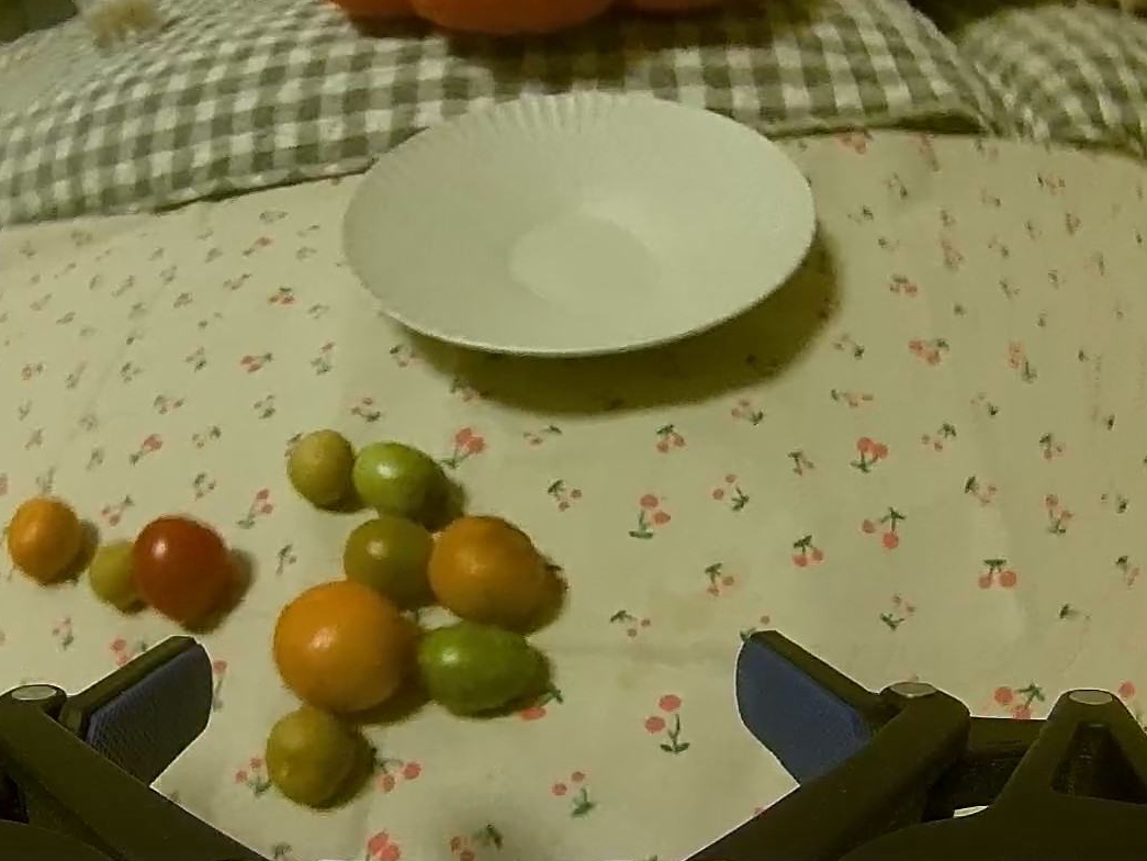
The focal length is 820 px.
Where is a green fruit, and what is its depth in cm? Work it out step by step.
Pixel: (474, 670)
Edge pixels: (419, 668), (542, 668)
Span in pixels = 542 − 419 = 123 px
Real span ≈ 3.6 cm
Distance = focal length × real span / span in pixels = 820 × 3.6 / 123 = 24.0 cm
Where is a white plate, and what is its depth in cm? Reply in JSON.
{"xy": [565, 223], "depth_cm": 39.4}
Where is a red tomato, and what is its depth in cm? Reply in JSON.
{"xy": [181, 576], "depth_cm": 26.9}
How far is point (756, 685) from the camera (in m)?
0.114
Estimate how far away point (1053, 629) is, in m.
0.210
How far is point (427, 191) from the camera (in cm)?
39.0
